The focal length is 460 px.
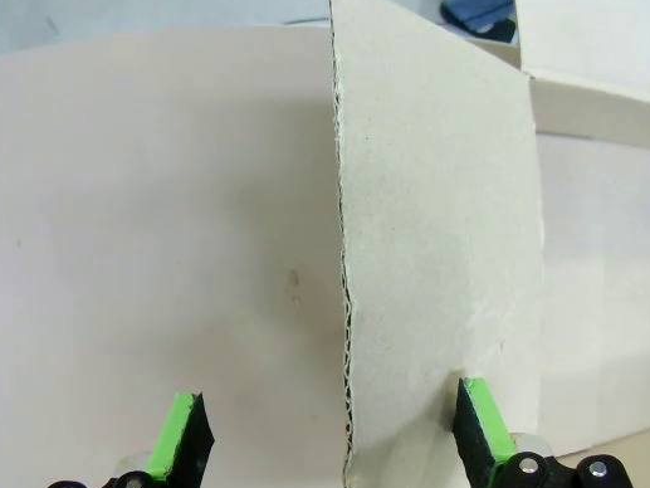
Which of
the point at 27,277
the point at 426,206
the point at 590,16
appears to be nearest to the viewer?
the point at 426,206

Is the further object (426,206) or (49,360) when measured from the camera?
(49,360)

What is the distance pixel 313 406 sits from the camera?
283 millimetres

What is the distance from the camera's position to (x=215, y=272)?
0.911ft

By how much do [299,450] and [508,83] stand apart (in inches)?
9.81

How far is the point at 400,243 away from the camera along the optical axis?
0.440ft

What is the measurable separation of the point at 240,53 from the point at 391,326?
8.90 inches

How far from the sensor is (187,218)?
0.28 m

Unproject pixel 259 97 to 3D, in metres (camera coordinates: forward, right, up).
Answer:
(0.283, -0.041, 0.095)

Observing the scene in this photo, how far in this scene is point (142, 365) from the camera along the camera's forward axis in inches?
10.66

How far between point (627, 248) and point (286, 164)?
0.28m

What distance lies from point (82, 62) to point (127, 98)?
0.05m

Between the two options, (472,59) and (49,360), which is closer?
(472,59)

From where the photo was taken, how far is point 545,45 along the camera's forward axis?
0.661 feet

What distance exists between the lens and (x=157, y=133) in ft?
0.90

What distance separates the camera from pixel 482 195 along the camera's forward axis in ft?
0.52

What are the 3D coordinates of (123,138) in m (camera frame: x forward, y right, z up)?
(0.272, -0.130, 0.070)

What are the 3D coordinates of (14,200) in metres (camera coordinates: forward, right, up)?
(0.262, -0.212, 0.032)

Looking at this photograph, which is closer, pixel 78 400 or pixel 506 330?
pixel 506 330

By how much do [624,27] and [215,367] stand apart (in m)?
0.33

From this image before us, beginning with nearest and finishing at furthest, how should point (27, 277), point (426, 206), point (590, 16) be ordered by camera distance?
point (426, 206) < point (590, 16) < point (27, 277)

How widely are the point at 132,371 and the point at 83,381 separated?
38 mm

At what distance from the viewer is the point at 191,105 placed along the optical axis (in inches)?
10.95
